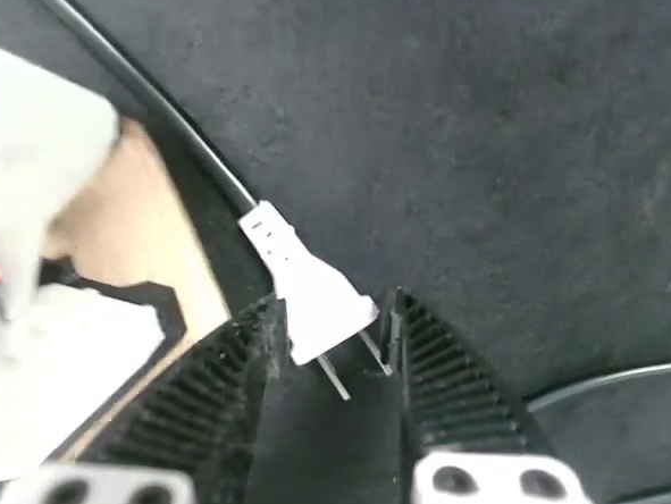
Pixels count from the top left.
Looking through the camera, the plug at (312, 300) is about 12.1 centimeters away.
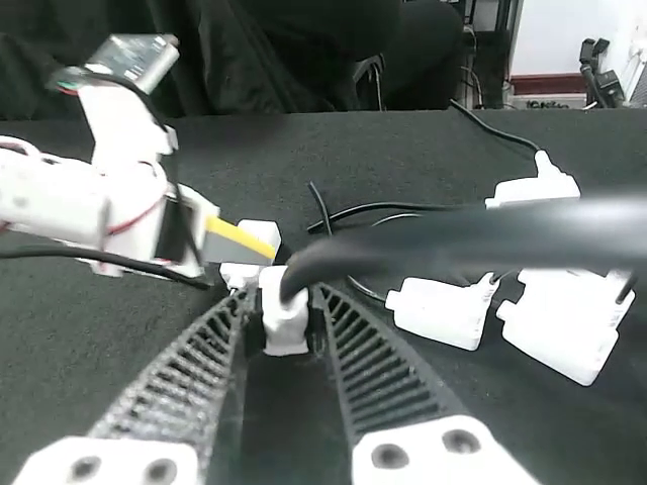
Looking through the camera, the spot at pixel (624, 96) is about 83.9 centimeters away.
